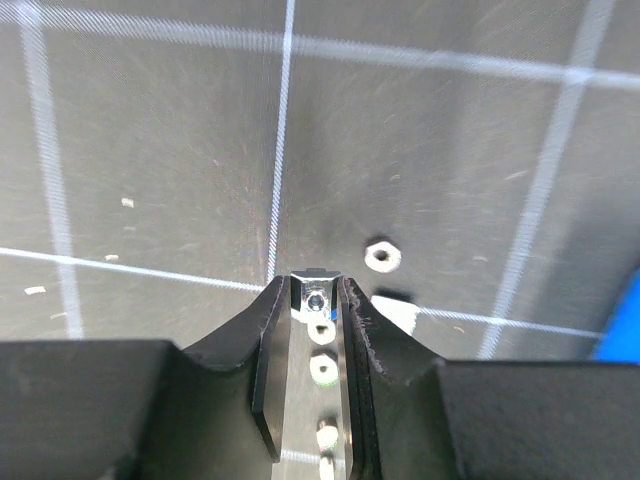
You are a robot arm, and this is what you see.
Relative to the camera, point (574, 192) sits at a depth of 159 millimetres.
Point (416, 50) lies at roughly 145 millimetres from the camera.
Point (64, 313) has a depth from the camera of 204 millimetres.
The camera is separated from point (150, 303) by 197 millimetres.
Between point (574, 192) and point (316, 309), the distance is 116 millimetres.
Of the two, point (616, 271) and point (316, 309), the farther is point (616, 271).
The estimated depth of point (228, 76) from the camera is 154 millimetres.
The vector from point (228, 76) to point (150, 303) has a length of 117 millimetres.
